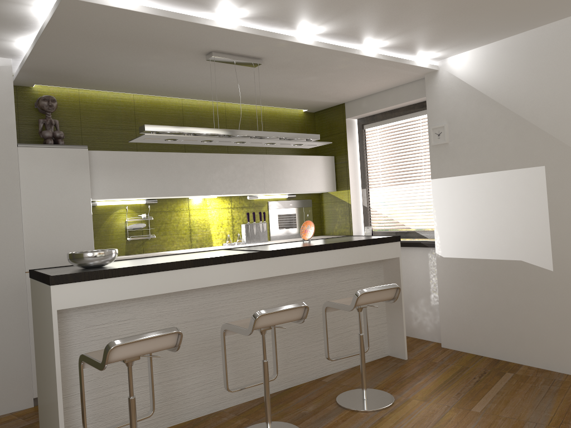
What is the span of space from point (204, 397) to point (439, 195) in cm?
282

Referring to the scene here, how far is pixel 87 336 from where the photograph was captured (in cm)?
307

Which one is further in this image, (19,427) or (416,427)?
(19,427)

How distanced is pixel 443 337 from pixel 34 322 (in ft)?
11.7

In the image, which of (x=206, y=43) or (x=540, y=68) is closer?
(x=206, y=43)

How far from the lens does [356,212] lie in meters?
5.95

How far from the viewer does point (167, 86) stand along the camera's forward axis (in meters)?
4.65

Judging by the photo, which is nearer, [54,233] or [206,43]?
[206,43]

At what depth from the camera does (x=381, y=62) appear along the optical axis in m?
4.33

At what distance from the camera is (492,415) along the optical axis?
323 centimetres

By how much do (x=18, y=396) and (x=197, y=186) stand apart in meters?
2.35

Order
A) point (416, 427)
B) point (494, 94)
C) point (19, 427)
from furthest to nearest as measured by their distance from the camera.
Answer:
point (494, 94) → point (19, 427) → point (416, 427)

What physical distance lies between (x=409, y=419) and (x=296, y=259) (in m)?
1.35

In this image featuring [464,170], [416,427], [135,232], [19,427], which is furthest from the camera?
[135,232]

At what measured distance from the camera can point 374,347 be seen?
4.56m

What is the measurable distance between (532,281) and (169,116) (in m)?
3.77

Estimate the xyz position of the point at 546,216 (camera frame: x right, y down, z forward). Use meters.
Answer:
(2.09, 0.02, 3.96)

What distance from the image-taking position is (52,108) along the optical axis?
4299 millimetres

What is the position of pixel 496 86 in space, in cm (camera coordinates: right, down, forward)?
(180, -109, 424)

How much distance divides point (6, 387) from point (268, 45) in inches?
129

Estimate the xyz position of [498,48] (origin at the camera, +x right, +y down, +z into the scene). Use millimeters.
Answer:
(1811, -1409, 4199)

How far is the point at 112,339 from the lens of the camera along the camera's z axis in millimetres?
3162

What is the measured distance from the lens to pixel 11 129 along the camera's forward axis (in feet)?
12.7
